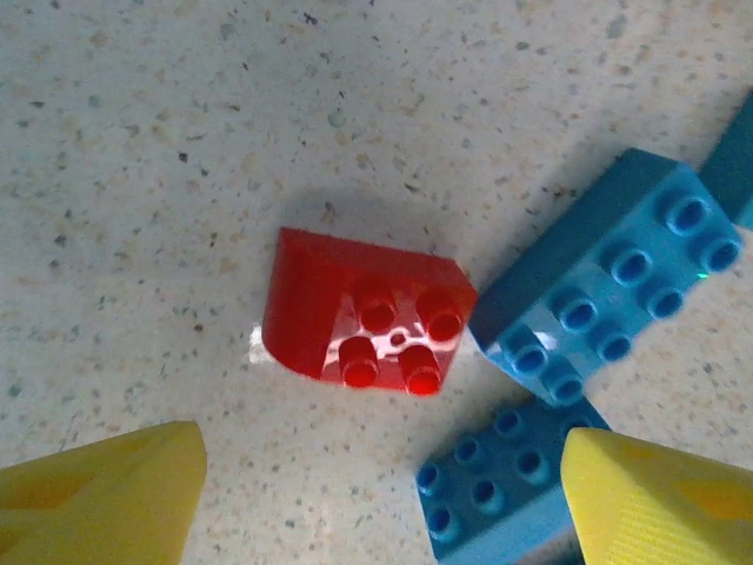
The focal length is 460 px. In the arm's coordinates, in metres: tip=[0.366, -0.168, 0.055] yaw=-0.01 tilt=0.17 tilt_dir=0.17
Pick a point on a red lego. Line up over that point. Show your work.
Red lego: pixel (365, 325)
Spot straight below the gripper: (369, 390)
Gap right in the image ~ 0.000 m
Gap up in the image ~ 0.018 m
Image right, in the arm's axes = (cos(yaw), sin(yaw)) = (cos(-0.01), sin(-0.01)) = (1.000, -0.010)
Image up, in the arm's axes = (-sin(yaw), cos(yaw)) = (0.010, 1.000)
Move = gap right * image right + gap up * image up = 0.000 * (1.000, -0.010) + 0.018 * (0.010, 1.000) = (0.000, 0.018) m
New position = tip + move = (0.366, -0.168) + (0.000, 0.018) = (0.366, -0.150) m
Distance to move = sqrt(0.000**2 + 0.018**2) = 0.018 m
Lined up before the move (within 0.02 m)? 0.018 < 0.02, so yes
